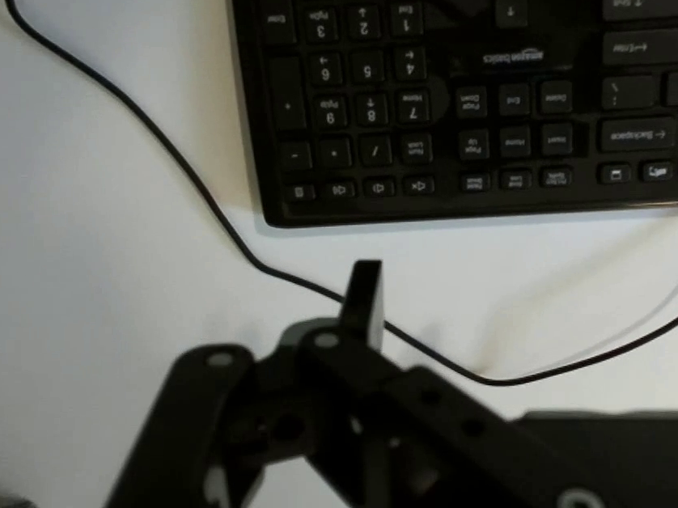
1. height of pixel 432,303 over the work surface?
0.0 cm
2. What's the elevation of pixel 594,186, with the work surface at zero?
1.8 cm
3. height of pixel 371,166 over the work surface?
1.8 cm
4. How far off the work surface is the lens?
29.0 cm
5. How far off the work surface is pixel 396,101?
1.6 cm
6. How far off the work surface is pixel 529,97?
1.7 cm
